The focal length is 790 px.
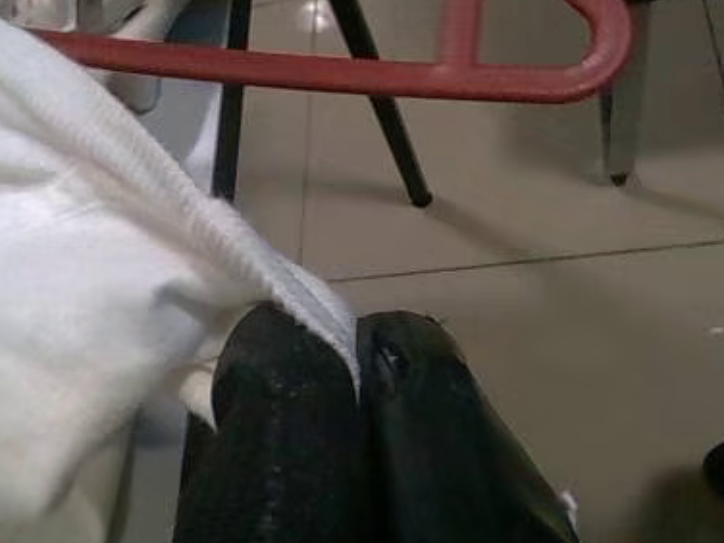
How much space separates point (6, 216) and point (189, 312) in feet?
0.117

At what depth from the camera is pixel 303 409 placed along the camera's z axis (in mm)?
69

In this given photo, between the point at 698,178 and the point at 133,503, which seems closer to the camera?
the point at 133,503

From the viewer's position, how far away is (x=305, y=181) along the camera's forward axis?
1054 millimetres

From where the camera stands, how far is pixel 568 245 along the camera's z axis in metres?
0.939

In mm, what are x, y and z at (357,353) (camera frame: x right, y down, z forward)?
(-1, 9, 81)

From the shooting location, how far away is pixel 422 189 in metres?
0.967

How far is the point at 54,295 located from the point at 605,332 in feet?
2.780

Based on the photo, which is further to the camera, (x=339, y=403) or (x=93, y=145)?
(x=93, y=145)

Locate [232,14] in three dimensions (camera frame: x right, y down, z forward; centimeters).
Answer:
(-4.9, -9.6, 29.0)

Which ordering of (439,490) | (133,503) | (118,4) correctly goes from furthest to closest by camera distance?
1. (118,4)
2. (133,503)
3. (439,490)

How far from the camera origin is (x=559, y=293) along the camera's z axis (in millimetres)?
913

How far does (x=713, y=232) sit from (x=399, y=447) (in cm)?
93.4

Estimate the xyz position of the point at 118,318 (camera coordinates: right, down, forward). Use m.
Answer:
(-0.031, 0.006, 0.095)

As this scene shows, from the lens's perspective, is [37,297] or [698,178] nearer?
[37,297]

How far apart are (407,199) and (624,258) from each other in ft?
0.877

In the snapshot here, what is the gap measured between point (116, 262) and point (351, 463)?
0.050 metres

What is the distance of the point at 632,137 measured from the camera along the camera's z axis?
90.3cm

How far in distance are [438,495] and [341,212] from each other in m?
0.963

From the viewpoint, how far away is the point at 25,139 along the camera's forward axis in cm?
12.0

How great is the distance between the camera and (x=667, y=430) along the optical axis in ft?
2.745

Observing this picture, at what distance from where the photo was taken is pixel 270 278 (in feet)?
0.285

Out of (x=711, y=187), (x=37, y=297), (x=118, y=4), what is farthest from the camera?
(x=711, y=187)
